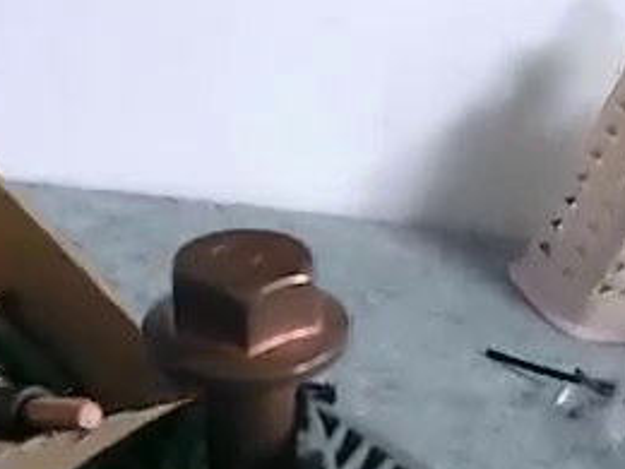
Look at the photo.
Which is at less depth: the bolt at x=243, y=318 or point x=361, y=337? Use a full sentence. Between point x=361, y=337 and the bolt at x=243, y=318, the nearer to the camera turns out to be the bolt at x=243, y=318.
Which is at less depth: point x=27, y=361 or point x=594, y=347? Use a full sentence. Between point x=594, y=347 and point x=27, y=361, the nearer to the camera turns out to be point x=27, y=361.
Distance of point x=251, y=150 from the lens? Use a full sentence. From the viewpoint of this photo, point x=251, y=150 is 59.0 cm away.
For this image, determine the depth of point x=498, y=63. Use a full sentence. The estimated depth of point x=498, y=63 from the camera is 64.5 cm.
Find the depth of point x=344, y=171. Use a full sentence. Measured from the camera, point x=344, y=171 is 63.2 cm away.
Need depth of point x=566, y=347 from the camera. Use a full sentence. Point x=566, y=347 appears at a camera distance of 61.7 cm.
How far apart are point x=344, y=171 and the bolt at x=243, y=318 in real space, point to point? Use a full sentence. The direct distance between point x=344, y=171 and the bolt at x=243, y=318 works out to 52.8 cm.
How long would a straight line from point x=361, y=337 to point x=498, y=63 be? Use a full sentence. From point x=361, y=337 to point x=498, y=63 it is 20.9 cm.
